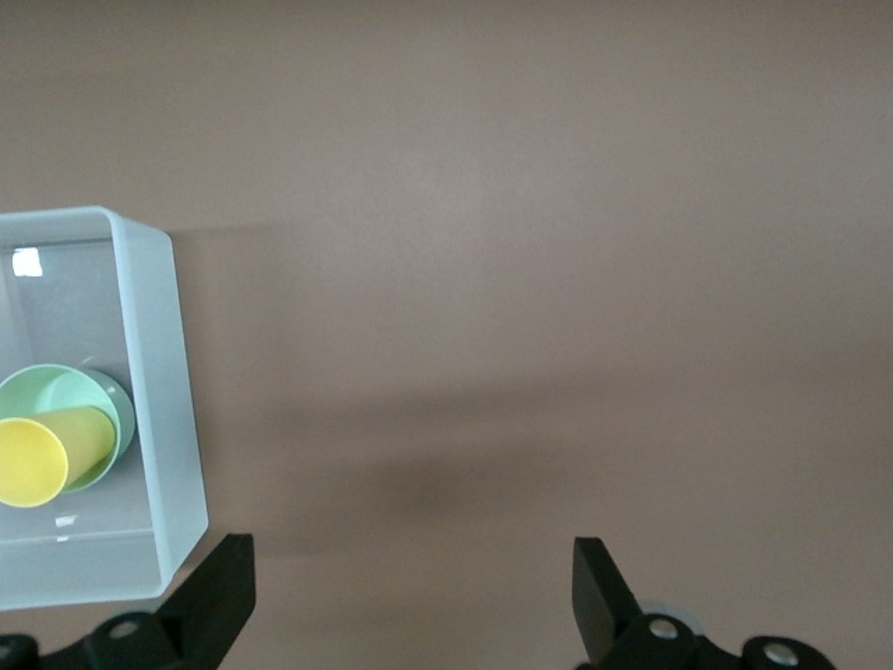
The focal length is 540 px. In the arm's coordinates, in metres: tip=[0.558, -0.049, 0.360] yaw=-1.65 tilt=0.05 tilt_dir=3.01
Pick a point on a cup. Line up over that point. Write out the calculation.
Cup: at (42, 455)
Spot straight below the gripper: (441, 354)
Offset right in the image ≈ -0.314 m
Offset up in the image ≈ -0.057 m
Image right, in the arm's axes = (cos(yaw), sin(yaw)) = (cos(-1.65), sin(-1.65)) = (-0.079, -0.997)
Image up, in the arm's axes = (-sin(yaw), cos(yaw)) = (0.997, -0.079)
Move = offset right × image right + offset up × image up = -0.314 × (-0.079, -0.997) + (-0.057) × (0.997, -0.079) = (-0.032, 0.318) m
Goal = tip + move = (0.558, -0.049) + (-0.032, 0.318) = (0.526, 0.269) m
Length of the move = √((-0.032)² + 0.318²) = 0.320 m
Already lined up (within 0.02 m)? 0.320 ≥ 0.02, so no
